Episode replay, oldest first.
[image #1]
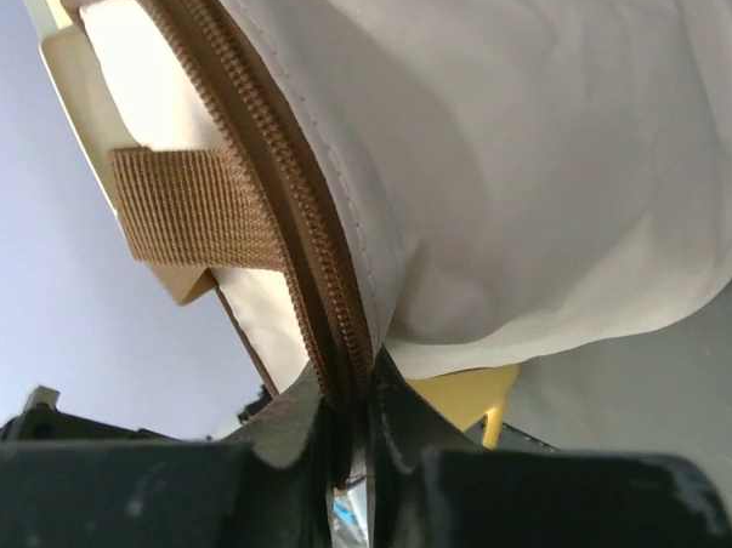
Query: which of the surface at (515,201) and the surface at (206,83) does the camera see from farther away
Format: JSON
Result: {"estimate": "surface at (515,201)"}
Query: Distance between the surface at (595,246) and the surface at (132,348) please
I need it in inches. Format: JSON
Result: {"estimate_in": 31.5}
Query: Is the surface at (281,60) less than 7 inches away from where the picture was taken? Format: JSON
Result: {"estimate": true}
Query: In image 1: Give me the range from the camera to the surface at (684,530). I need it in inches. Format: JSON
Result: {"estimate_in": 1.2}
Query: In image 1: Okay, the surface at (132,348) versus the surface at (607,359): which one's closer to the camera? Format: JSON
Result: {"estimate": "surface at (607,359)"}
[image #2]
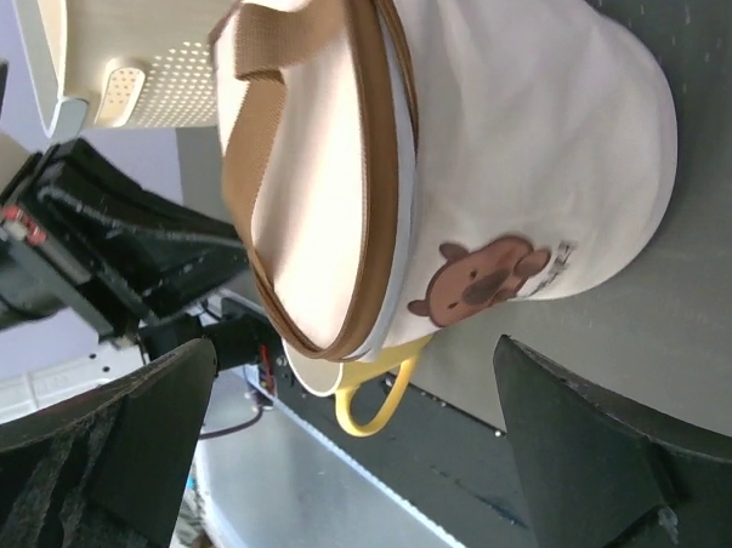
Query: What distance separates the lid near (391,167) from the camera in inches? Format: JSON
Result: {"estimate_in": 5.7}
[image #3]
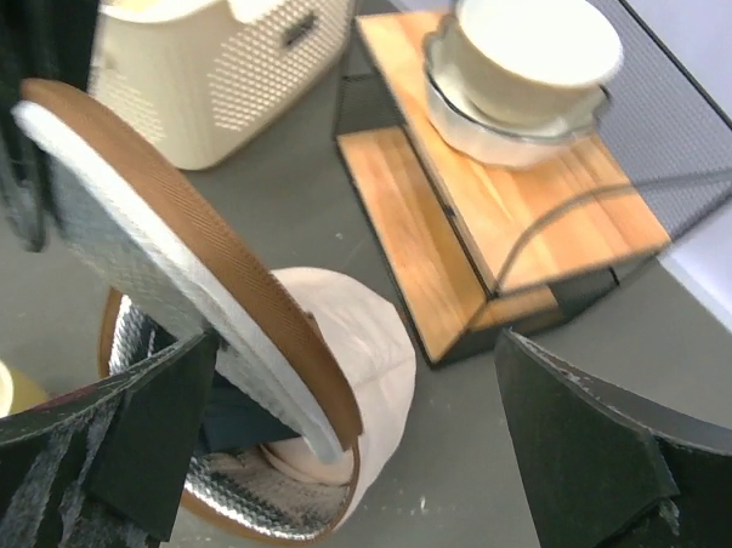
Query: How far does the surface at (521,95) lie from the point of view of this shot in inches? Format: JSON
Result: {"estimate_in": 12.4}
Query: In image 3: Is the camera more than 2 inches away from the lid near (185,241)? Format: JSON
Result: {"estimate": true}
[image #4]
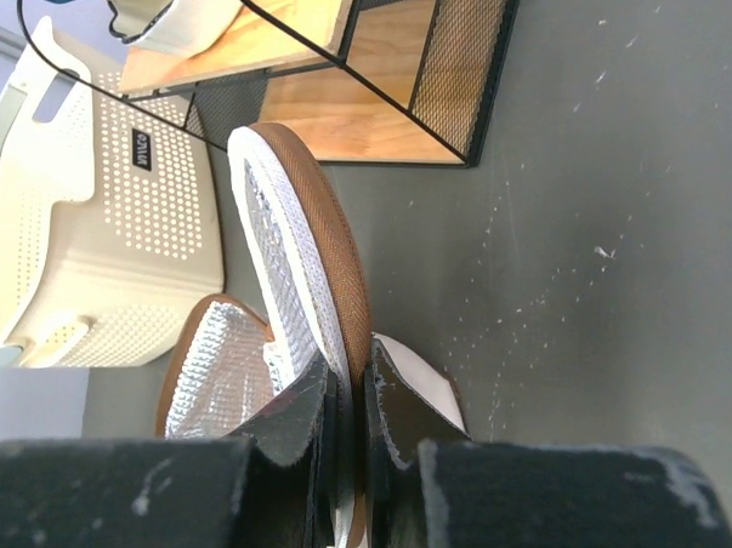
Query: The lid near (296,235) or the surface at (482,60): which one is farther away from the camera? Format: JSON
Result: {"estimate": "surface at (482,60)"}
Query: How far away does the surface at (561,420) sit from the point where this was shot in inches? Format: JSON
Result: {"estimate_in": 11.9}
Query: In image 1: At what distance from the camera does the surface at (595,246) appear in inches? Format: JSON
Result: {"estimate_in": 5.6}
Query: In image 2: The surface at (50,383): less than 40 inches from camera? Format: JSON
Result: {"estimate": true}
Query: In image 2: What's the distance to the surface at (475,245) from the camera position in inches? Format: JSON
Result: {"estimate_in": 7.0}
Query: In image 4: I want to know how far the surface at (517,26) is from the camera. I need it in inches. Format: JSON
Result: {"estimate_in": 14.8}
